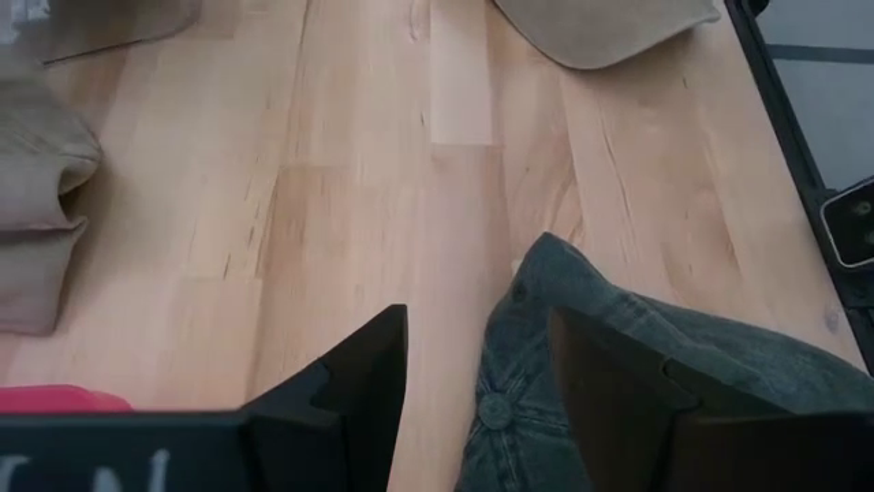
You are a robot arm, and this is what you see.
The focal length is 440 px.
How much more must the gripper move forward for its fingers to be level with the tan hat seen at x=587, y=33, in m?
0.240 m
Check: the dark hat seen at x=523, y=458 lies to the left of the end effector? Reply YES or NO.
NO
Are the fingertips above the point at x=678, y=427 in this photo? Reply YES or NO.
YES
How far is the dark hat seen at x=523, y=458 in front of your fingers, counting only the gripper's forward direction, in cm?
6.6 cm
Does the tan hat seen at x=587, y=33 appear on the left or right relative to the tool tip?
right
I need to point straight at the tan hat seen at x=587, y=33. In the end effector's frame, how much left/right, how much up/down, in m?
right: 0.091 m and up: 0.093 m
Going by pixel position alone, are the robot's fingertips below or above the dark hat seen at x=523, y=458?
above
